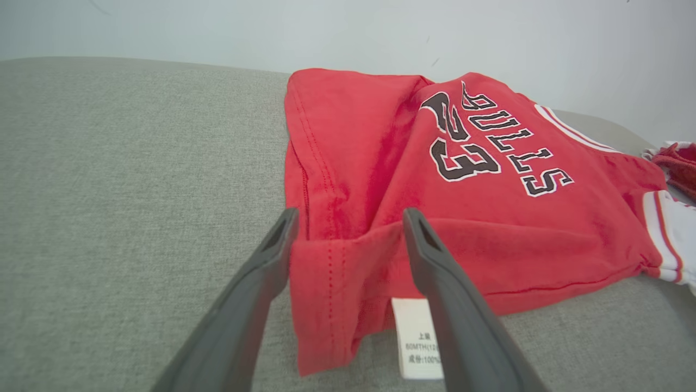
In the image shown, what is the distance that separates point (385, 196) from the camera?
16.3 cm

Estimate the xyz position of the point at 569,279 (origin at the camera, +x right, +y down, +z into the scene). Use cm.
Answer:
(14.1, 5.7, 16.3)

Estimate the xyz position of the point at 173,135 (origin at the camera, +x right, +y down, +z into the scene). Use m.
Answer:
(-0.131, -0.041, 0.200)

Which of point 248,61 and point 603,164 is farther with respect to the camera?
point 248,61

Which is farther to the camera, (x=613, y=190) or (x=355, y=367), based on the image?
(x=613, y=190)

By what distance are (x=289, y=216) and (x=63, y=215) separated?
139mm

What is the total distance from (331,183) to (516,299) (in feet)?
0.42

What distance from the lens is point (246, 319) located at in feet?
0.21

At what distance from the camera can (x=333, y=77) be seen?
27.1 cm

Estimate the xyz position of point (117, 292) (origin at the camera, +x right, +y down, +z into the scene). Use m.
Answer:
(-0.106, 0.048, 0.119)

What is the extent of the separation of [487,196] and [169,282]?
0.21m

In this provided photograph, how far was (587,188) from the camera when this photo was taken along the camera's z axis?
0.768 feet

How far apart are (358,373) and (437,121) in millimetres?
185

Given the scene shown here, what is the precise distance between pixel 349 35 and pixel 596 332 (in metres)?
0.51

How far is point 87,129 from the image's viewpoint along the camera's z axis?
0.629ft

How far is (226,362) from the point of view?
0.182 ft

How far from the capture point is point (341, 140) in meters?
0.20

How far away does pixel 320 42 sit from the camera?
477mm

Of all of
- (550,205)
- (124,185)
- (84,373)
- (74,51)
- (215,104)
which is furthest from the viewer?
(74,51)

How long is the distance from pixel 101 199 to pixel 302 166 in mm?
119

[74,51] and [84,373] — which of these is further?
[74,51]

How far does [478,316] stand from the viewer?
0.205 feet

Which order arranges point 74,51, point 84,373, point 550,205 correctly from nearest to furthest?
point 84,373 → point 550,205 → point 74,51
